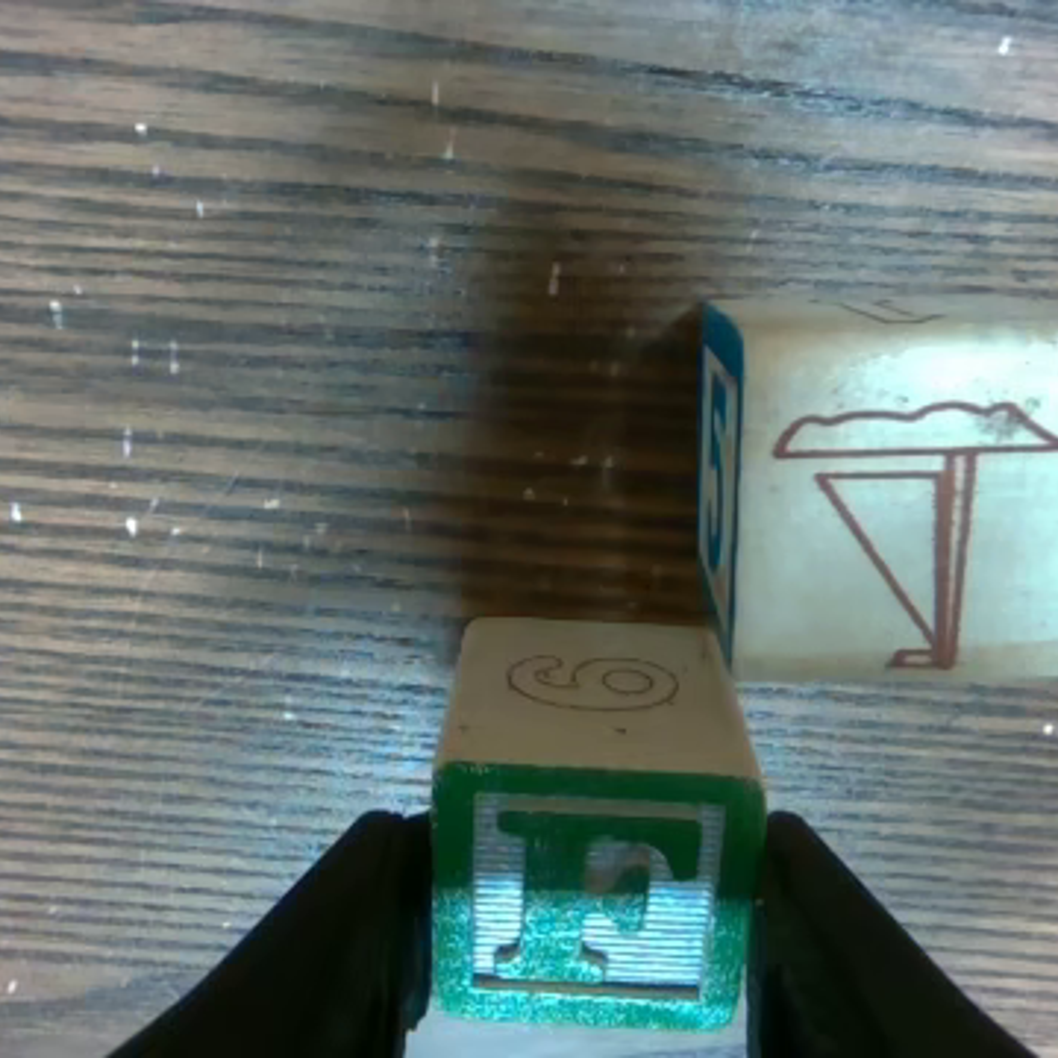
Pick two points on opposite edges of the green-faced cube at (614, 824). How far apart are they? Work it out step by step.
Real size ≈ 3.0 cm
Edges: (432, 815), (763, 832)
Size in the image = √((763 − 432)² + (832 − 815)²) = 331 px
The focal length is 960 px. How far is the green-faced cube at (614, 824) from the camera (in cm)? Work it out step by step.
Distance = focal length × real size ÷ size in the image = 960 × 3.0 ÷ 331 = 8.7 cm
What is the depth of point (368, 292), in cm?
10.2
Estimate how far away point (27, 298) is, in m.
0.103
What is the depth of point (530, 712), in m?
0.092
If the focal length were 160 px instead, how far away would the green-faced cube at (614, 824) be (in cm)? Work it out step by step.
Distance = focal length × real size ÷ size in the image = 160 × 3.0 ÷ 331 = 1.5 cm
